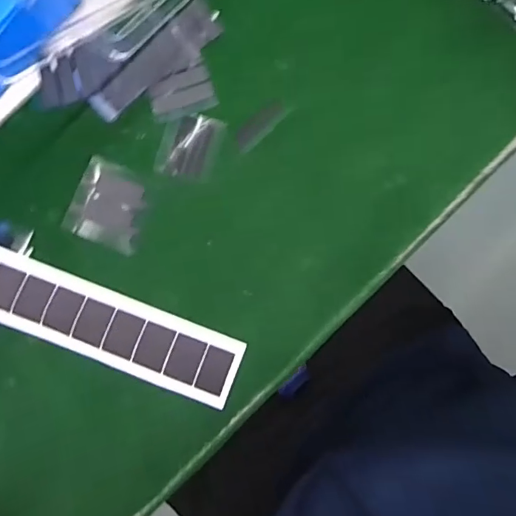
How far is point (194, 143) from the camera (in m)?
0.367
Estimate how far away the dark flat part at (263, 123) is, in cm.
37.0
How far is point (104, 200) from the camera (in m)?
0.359
